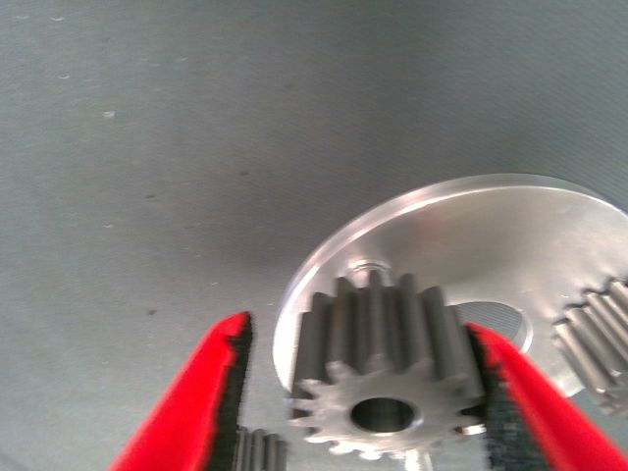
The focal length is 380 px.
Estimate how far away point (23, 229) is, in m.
0.111
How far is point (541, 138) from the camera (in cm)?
10.5
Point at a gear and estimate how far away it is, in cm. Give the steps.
Position in the image: (387, 380)
Opposite edges: (296, 360), (477, 371)
Apparent size = √((477 − 296)² + (371 − 360)²) = 181 px
True size ≈ 3.7 cm
Distance = focal length × true size ÷ apparent size = 380 × 3.7 ÷ 181 = 7.8 cm
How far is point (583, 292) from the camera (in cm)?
12.6
